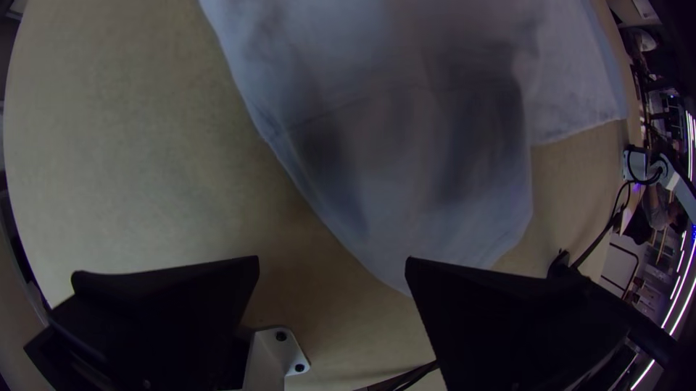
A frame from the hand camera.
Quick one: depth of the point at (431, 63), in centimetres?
The camera is 13.2 centimetres from the point at (431, 63).
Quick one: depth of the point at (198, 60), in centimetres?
The camera is 11.4 centimetres from the point at (198, 60).
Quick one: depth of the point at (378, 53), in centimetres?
The camera is 12.6 centimetres from the point at (378, 53).
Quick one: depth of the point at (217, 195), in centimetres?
The camera is 13.2 centimetres from the point at (217, 195).
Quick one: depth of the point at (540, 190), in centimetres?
The camera is 16.5 centimetres from the point at (540, 190).
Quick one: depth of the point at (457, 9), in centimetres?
The camera is 12.4 centimetres from the point at (457, 9).
